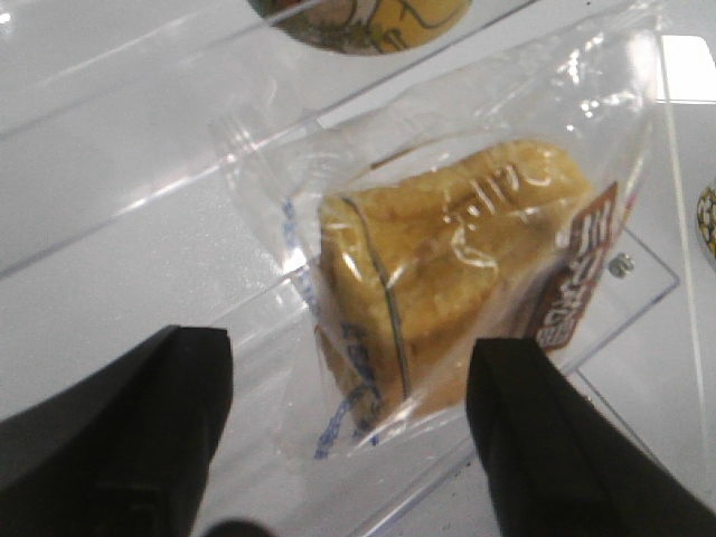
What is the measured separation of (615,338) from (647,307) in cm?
3.0

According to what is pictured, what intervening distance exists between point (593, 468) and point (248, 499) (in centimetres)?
21.8

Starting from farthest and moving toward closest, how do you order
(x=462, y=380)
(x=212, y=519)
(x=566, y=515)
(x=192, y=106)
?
(x=192, y=106) > (x=212, y=519) > (x=462, y=380) > (x=566, y=515)

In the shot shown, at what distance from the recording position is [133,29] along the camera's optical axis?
0.411 m

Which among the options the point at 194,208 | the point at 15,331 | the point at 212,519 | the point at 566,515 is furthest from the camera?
the point at 194,208

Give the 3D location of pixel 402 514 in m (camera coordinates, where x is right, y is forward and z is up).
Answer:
(0.020, 0.261, -0.128)

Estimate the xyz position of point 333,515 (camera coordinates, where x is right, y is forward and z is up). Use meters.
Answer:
(-0.012, 0.258, -0.127)

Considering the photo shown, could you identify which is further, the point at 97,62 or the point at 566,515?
the point at 97,62

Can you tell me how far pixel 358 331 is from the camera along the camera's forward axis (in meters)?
0.134

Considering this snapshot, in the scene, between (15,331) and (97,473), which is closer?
(97,473)

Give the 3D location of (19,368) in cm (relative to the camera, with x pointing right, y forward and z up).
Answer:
(-17.4, 28.4, -6.4)

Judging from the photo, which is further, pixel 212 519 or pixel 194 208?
pixel 194 208

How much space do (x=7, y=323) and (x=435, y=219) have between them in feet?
0.861

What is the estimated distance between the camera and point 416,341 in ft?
0.425

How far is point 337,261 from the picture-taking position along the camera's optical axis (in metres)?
0.132

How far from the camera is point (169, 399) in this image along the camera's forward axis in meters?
0.090

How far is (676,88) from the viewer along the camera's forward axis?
0.406 metres

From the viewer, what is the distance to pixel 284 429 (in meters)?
0.276

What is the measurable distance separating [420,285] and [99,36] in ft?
1.247

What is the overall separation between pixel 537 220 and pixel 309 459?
7.16 inches

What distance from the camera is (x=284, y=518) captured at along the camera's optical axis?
0.256 m

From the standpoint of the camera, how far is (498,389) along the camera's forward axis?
9.4cm

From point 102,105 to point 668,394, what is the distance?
1.275 ft
